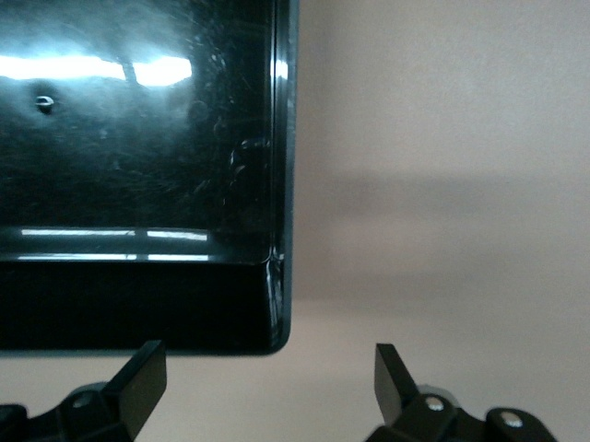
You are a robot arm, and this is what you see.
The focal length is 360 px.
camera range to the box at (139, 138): 24.0 centimetres
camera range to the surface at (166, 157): 24.4 centimetres
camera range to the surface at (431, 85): 24.3 centimetres
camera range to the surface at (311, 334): 28.6 centimetres
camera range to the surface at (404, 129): 24.9 centimetres
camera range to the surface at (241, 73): 23.3 centimetres
